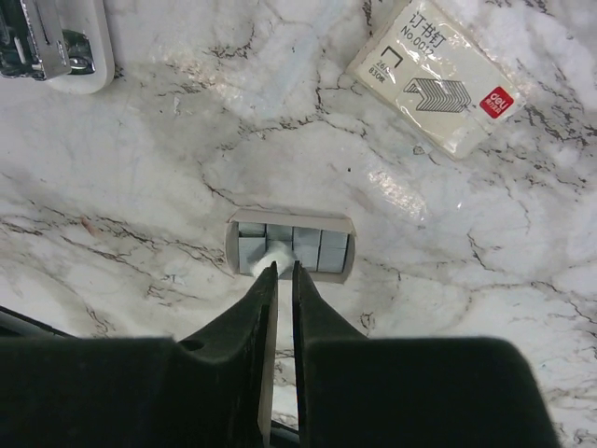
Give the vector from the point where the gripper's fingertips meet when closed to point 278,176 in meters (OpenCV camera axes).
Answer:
(-0.004, -0.041, 0.014)

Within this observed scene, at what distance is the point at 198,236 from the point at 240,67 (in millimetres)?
84

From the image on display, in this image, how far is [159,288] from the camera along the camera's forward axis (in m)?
0.204

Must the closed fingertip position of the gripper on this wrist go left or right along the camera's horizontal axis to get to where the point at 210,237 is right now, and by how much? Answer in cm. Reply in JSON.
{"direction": "left", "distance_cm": 3.9}

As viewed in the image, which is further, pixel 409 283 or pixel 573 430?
pixel 409 283

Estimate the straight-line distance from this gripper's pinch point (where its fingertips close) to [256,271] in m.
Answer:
0.040

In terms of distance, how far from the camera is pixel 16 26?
0.354 ft

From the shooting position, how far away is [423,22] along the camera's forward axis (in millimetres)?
113

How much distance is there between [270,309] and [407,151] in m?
0.086

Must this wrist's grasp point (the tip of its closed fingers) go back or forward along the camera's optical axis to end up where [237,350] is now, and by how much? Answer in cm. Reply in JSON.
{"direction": "back", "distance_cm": 8.0}

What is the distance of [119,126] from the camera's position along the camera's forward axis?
0.154 meters

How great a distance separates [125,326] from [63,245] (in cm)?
6.2

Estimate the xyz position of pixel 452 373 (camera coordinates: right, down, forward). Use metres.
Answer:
(0.013, 0.013, 0.032)

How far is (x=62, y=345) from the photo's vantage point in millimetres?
34

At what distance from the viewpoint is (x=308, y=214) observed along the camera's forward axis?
172mm

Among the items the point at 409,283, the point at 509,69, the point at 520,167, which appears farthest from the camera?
the point at 409,283

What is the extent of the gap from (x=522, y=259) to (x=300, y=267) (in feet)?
0.364

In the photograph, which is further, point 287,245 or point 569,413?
point 569,413

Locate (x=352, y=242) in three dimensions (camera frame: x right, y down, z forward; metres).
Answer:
(0.025, 0.008, 0.178)

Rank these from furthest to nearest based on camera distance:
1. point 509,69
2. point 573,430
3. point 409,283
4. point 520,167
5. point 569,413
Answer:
point 569,413
point 409,283
point 520,167
point 509,69
point 573,430

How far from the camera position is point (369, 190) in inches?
6.44

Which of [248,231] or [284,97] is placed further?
[248,231]

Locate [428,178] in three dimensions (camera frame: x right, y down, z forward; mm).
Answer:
(55, -20, 159)

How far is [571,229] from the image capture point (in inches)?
6.64

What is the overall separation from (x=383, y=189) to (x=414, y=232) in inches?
1.12

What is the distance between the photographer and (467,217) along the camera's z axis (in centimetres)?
16.8

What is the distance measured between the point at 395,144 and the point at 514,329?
13.5cm
